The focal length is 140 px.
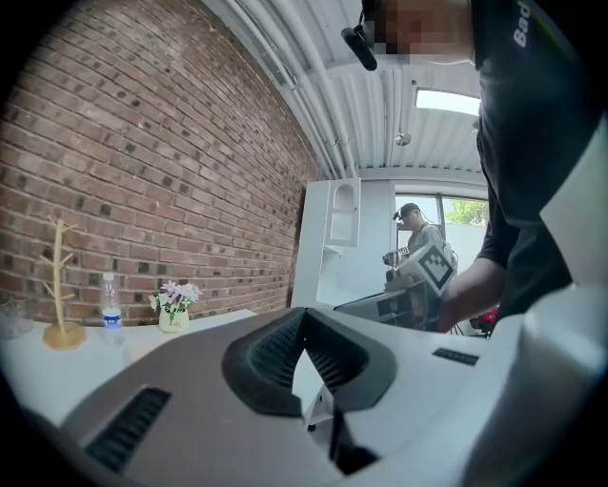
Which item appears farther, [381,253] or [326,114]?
[381,253]

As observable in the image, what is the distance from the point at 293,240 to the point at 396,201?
2245mm

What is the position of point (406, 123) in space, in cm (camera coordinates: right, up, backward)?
(133.0, 154.4, -128.1)

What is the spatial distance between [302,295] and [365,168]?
8.129ft

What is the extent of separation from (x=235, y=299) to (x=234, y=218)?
49.3cm

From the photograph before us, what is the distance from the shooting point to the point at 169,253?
467mm

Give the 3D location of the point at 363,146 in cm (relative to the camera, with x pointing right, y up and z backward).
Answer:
(93.1, 151.2, -188.6)

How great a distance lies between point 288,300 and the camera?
4.594 ft

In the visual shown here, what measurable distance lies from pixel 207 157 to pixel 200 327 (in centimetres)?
79.4

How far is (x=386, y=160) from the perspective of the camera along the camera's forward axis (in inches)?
81.69

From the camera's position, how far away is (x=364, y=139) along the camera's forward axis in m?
1.774

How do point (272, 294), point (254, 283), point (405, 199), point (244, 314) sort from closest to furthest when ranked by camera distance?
point (244, 314) < point (254, 283) < point (272, 294) < point (405, 199)

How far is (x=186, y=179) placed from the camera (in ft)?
1.629

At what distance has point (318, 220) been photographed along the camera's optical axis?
4.352 feet

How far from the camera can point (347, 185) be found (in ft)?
4.129

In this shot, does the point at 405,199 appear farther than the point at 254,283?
Yes

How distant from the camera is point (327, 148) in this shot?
168.3 centimetres
